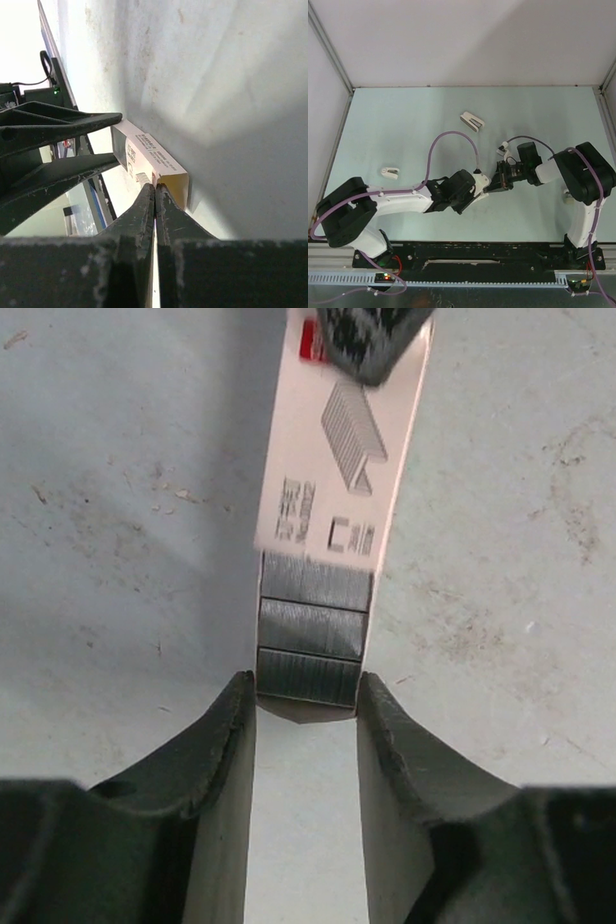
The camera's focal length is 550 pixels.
Input: Please identify which of the staples located at <312, 630> and the small white cardboard box located at <346, 451> is closest to the gripper fingertips.
Output: the staples
